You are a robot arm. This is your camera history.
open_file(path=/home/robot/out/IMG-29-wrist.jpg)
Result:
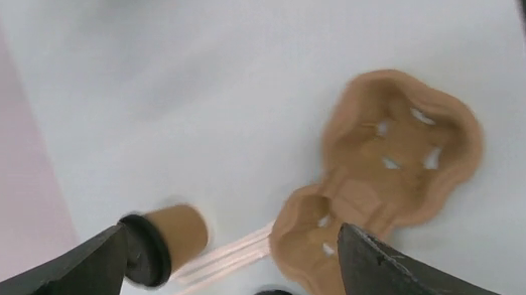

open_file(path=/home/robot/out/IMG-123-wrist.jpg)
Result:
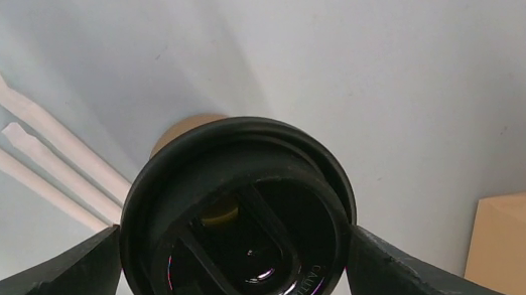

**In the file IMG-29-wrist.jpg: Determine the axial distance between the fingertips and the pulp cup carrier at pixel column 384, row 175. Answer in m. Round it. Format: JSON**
{"value_m": 0.13}

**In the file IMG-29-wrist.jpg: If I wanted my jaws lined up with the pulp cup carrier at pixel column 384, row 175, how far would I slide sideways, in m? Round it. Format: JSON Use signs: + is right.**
{"right_m": 0.12}

